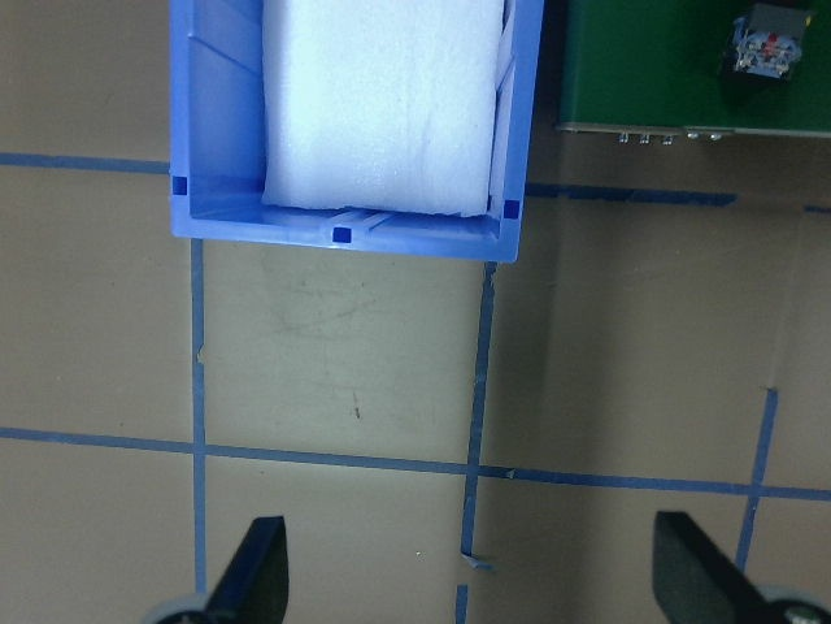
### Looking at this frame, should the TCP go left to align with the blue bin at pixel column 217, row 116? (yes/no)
Yes

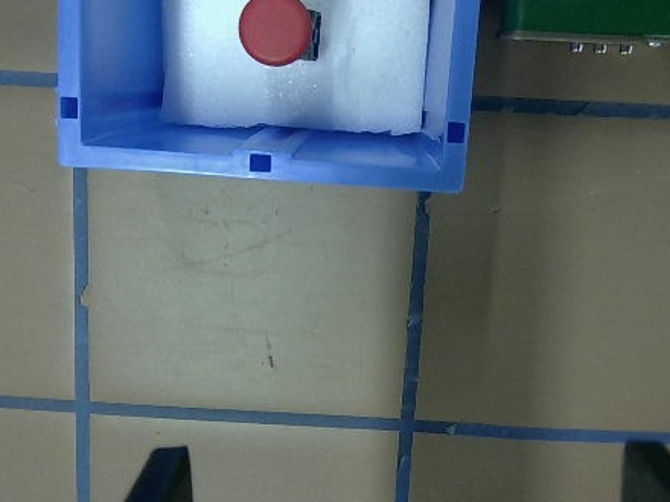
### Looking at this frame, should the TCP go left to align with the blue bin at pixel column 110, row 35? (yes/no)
Yes

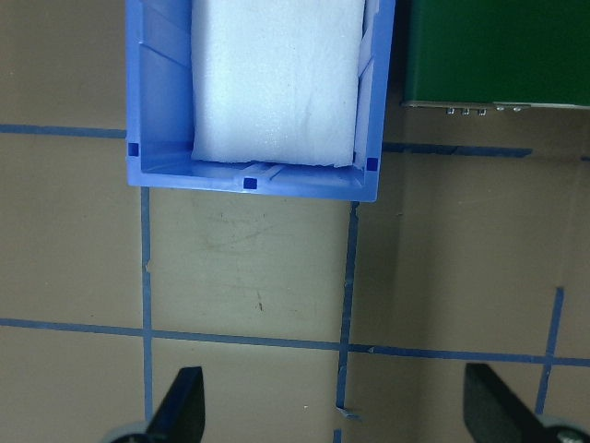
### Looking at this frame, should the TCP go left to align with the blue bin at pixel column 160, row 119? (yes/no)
Yes

